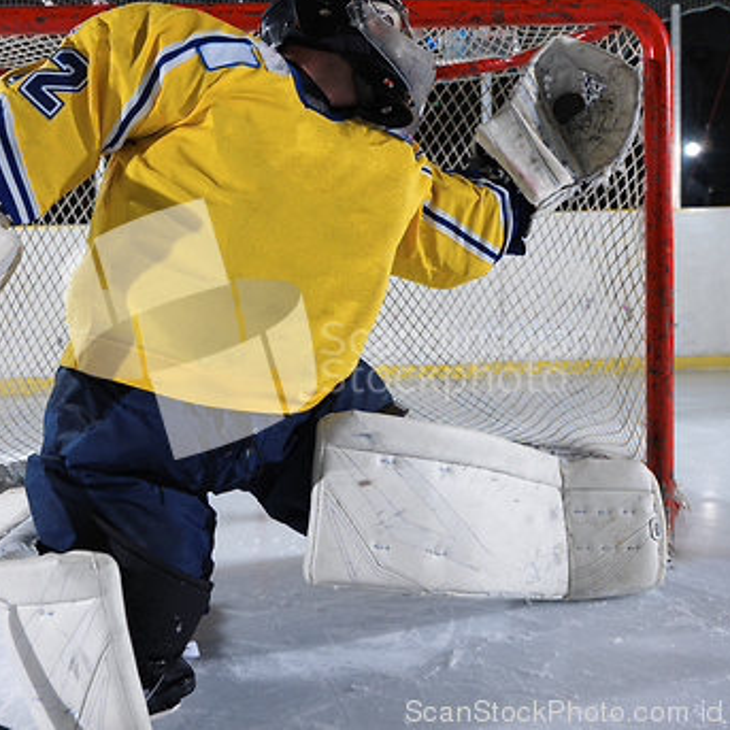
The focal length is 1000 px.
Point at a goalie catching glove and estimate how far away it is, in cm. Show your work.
Pixel: (565, 120)
Edges: (516, 181), (616, 58)
Size in the image = √((616 - 516)² + (181 - 58)²) = 159 px
Actual size ≈ 34.0 cm
Depth = focal length × actual size / size in the image = 1000 × 34.0 / 159 = 213.8 cm
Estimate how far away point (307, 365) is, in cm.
173.7
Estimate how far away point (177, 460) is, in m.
1.702
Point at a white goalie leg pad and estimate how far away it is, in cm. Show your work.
Pixel: (475, 513)
Edges: (313, 492), (662, 539)
Size in the image = √((662 - 313)² + (539 - 492)²) = 352 px
Actual size ≈ 69.2 cm
Depth = focal length × actual size / size in the image = 1000 × 69.2 / 352 = 196.6 cm
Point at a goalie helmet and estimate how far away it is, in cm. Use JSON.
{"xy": [358, 41], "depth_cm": 169.7}
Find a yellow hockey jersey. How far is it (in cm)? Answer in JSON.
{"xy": [222, 209], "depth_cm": 161.4}
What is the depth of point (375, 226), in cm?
171.1
